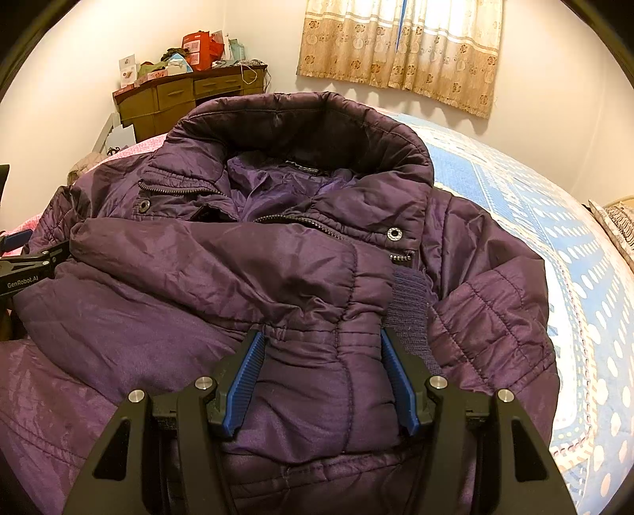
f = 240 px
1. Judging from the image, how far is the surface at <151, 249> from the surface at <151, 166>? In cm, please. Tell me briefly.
Somewhere around 9.4 cm.
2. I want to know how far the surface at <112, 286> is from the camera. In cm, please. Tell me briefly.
It's 9.6 cm away.
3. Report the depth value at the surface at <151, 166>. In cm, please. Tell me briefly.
14.4 cm.
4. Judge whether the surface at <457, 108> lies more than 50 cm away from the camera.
yes
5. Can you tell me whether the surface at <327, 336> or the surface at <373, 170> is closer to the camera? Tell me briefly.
The surface at <327, 336> is closest.
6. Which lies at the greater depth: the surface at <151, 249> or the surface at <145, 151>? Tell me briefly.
The surface at <145, 151> is the farther one.
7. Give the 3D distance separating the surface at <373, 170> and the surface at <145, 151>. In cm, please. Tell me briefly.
Straight line: 34.8 cm.
